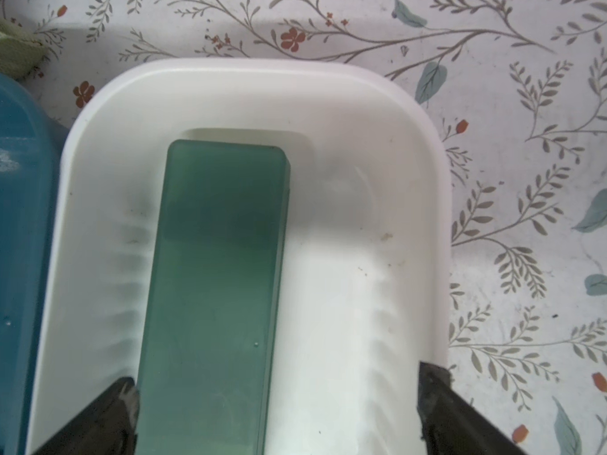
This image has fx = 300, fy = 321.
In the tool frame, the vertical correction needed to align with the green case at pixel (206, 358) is 41mm down.
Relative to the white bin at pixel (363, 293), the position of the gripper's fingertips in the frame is lower.
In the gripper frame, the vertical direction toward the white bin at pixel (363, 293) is down.
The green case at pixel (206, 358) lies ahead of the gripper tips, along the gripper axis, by 49mm.
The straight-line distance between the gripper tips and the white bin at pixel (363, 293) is 97mm.
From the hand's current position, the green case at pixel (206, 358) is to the left.
